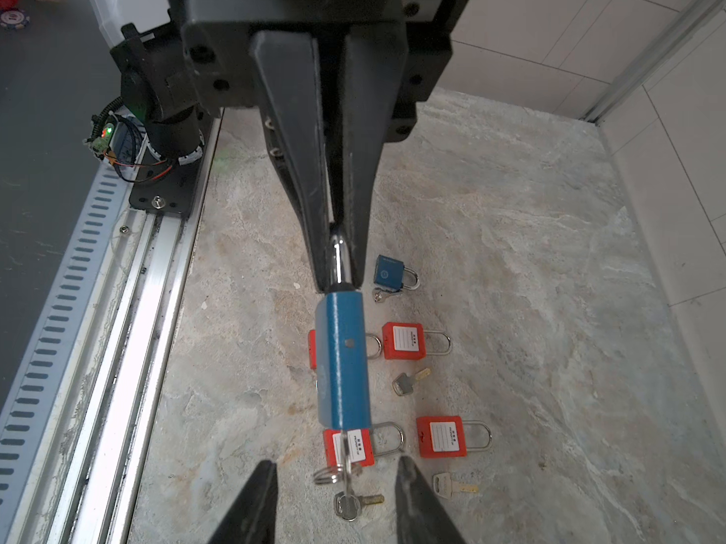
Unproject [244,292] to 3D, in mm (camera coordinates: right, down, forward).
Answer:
(-145, 25, 389)

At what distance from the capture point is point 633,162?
0.71 meters

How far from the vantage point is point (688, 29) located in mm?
649

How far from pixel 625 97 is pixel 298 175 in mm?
874

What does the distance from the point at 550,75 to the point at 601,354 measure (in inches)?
20.59

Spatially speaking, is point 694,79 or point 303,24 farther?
point 694,79

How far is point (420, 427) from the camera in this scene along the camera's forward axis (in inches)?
14.83

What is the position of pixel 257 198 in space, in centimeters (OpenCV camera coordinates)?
(-14.7, -9.2, 44.8)

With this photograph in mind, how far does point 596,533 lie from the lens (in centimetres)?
39.3

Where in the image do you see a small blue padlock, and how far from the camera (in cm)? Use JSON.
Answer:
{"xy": [386, 272], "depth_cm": 44.1}

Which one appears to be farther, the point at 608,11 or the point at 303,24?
the point at 608,11

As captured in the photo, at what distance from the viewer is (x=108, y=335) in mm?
323

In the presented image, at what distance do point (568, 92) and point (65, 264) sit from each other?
922mm

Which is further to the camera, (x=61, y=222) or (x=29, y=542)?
(x=61, y=222)

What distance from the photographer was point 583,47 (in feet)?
2.25

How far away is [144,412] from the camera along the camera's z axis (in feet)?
1.01

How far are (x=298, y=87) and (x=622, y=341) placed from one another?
0.59 metres

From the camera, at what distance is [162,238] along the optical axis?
384 mm

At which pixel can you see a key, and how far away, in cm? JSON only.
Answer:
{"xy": [348, 506], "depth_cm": 32.6}
